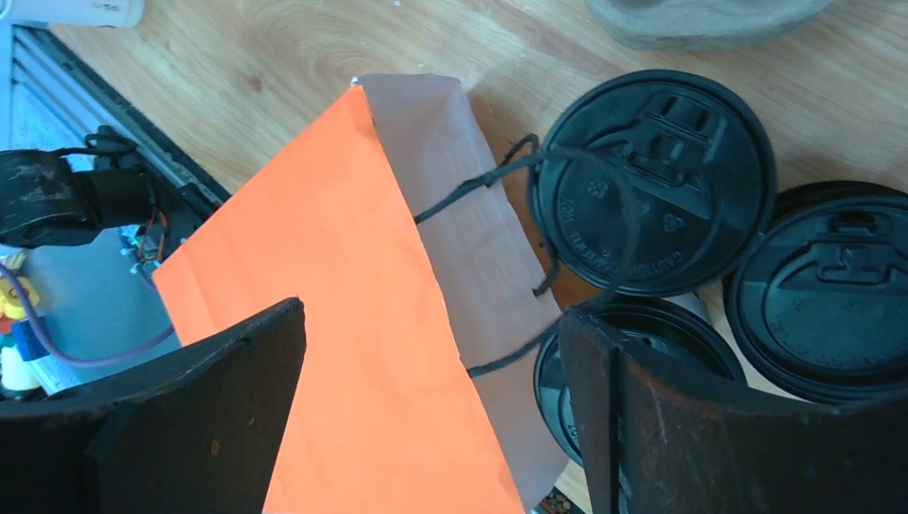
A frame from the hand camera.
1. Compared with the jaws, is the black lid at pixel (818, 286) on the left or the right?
Easy: right.
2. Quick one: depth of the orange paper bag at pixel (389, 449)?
The depth is 0.227 meters.
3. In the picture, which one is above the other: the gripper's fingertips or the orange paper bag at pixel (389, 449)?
The gripper's fingertips appear above the orange paper bag at pixel (389, 449) in the picture.
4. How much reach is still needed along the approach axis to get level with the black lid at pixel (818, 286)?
About 0.035 meters along the axis.
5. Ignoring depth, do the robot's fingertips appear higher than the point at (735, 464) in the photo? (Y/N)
Y.
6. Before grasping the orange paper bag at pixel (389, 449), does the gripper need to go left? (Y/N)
Y
